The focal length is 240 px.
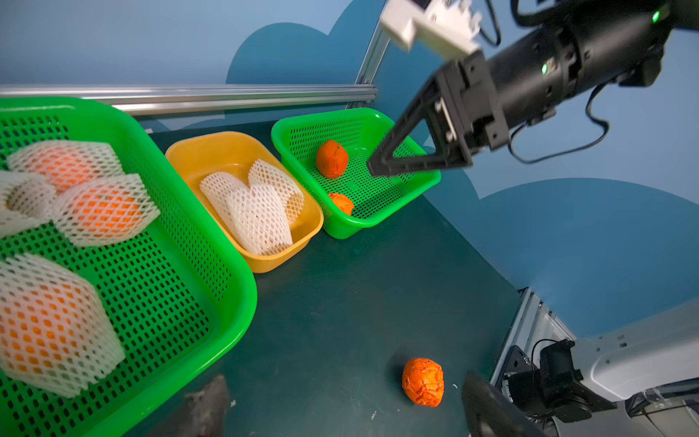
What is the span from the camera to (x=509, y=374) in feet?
1.470

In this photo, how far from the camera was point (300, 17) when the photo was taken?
0.501m

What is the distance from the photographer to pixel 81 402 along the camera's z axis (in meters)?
0.236

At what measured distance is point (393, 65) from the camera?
66.5 cm

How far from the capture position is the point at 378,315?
16.67 inches

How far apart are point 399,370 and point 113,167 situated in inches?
19.03

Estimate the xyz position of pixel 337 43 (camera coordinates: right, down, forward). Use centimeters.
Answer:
(-2.1, -43.0, 59.4)

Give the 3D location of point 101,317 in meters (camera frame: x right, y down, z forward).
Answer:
(-0.248, 0.080, 0.248)

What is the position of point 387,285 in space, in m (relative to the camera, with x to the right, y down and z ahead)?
(0.080, 0.095, 0.465)

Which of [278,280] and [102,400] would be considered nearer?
[102,400]

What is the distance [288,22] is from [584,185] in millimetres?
674

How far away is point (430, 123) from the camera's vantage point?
7.38 inches

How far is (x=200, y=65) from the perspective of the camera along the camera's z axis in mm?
452

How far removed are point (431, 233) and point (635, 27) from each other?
1.504 ft

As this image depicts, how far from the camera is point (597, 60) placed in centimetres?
16.4

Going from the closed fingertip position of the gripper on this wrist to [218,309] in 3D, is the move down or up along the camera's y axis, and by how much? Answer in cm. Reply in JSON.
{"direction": "down", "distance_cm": 4.3}

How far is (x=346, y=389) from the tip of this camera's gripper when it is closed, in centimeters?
29.2

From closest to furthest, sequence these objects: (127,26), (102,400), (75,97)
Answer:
(102,400)
(75,97)
(127,26)

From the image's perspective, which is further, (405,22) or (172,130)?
(172,130)

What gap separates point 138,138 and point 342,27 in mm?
499

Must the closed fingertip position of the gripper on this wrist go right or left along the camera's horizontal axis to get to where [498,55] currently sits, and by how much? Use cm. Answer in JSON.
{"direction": "right", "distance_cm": 11.3}

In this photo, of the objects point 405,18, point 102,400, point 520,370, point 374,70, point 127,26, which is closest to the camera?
point 405,18

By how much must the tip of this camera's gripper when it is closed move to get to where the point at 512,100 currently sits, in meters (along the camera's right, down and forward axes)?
(0.120, -0.139, 0.080)

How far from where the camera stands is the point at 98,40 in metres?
0.353

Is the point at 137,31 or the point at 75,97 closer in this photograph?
the point at 75,97

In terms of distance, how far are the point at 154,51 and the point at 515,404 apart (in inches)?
31.82

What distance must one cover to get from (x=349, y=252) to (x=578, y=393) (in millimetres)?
384
